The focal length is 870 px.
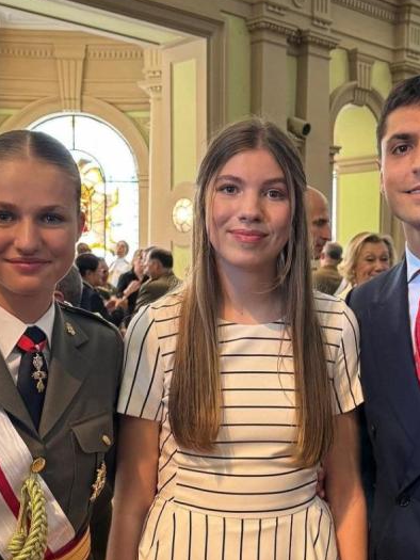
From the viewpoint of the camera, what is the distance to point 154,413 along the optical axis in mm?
1492

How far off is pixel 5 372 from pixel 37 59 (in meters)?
12.7

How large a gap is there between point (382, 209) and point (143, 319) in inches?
363

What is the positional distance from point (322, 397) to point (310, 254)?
256 millimetres

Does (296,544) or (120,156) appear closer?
(296,544)

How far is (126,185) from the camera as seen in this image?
46.1 ft

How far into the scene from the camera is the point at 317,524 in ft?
4.80

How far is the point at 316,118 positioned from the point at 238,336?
7972mm

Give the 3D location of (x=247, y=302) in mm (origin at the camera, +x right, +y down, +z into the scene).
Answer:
(67, 41, 1553)

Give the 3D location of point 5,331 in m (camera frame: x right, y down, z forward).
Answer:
(-0.32, 0.08, 1.37)

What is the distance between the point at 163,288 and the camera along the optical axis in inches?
199

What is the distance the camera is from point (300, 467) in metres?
1.45

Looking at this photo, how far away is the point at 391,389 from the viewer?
4.95ft

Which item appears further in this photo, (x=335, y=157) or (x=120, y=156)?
(x=120, y=156)

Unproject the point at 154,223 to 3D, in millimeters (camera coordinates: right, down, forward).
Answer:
(-563, -559, 8999)

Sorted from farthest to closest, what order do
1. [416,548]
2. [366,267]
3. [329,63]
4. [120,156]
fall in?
[120,156]
[329,63]
[366,267]
[416,548]

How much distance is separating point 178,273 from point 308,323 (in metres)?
7.32

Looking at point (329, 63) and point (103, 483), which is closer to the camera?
point (103, 483)

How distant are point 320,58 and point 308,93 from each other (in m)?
0.42

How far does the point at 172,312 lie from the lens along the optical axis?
157cm

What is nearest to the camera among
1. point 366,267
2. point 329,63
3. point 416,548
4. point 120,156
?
point 416,548

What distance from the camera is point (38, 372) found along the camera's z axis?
4.55 ft

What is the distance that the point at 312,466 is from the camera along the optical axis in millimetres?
1464
